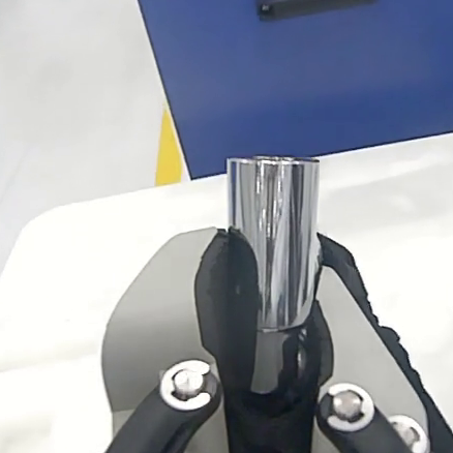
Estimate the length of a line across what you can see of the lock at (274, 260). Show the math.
Actual size: about 3.9 cm
Endpoints: (272, 156), (276, 332)
Size in the image = sqrt((276 - 272)^2 + (332 - 156)^2) = 176 px
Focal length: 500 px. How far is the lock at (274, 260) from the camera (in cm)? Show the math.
Distance = focal length * actual size / size in the image = 500 * 3.9 / 176 = 11.1 cm
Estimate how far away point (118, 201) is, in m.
0.614
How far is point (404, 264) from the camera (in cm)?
45.9
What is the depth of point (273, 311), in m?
0.112
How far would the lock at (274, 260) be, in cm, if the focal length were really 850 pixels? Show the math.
Distance = focal length * actual size / size in the image = 850 * 3.9 / 176 = 18.8 cm
